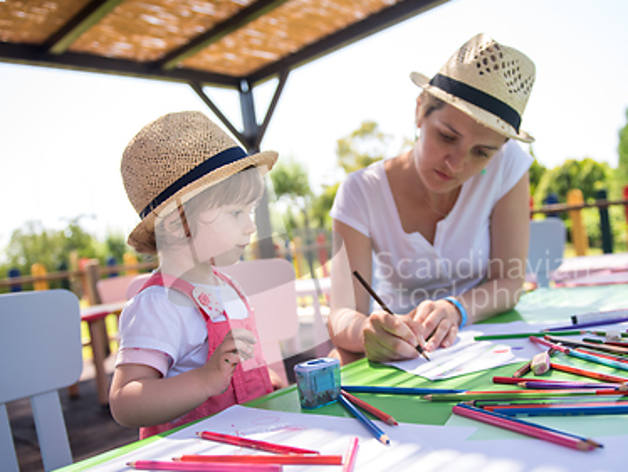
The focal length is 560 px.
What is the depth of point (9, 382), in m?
0.727
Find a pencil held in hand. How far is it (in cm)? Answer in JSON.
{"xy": [385, 306], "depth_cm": 64.7}
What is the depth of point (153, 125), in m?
0.666
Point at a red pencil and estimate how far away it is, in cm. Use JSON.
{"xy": [262, 459], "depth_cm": 43.3}
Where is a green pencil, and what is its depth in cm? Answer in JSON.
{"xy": [529, 335], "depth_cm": 69.5}
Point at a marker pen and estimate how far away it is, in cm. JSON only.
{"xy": [615, 314], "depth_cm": 71.2}
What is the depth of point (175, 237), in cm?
69.0
